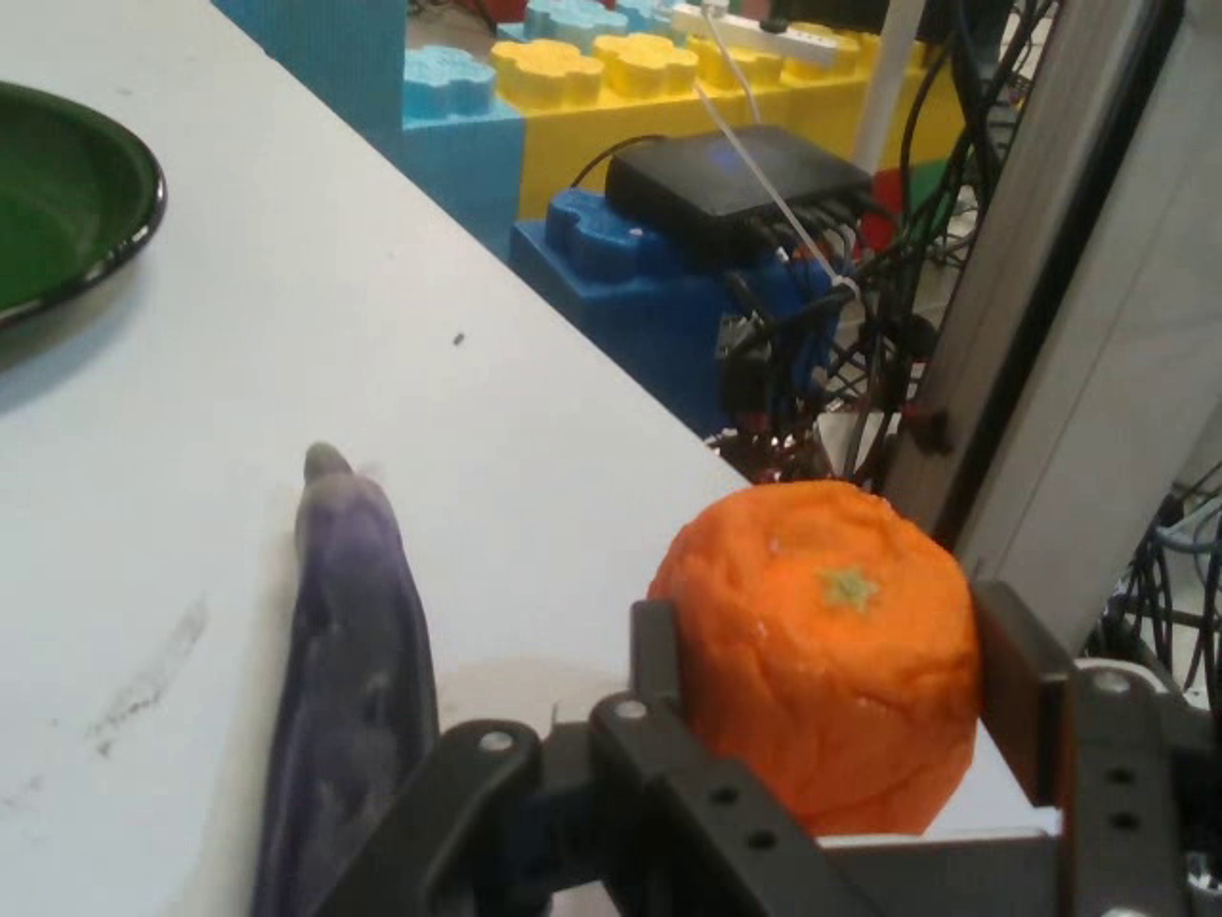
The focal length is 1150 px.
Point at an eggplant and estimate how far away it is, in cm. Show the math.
Position in the image: (358, 698)
Edge pixels: (285, 679), (433, 696)
Apparent span = sqrt((433 - 285)^2 + (696 - 679)^2) = 149 px
True span: about 3.1 cm
Depth = focal length * true span / apparent span = 1150 * 3.1 / 149 = 23.9 cm
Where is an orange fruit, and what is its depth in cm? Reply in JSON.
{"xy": [829, 654], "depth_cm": 16.1}
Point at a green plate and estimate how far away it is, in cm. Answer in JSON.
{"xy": [83, 186], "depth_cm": 42.9}
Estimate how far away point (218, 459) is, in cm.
34.0
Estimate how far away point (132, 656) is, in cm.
27.6
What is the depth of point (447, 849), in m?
0.12
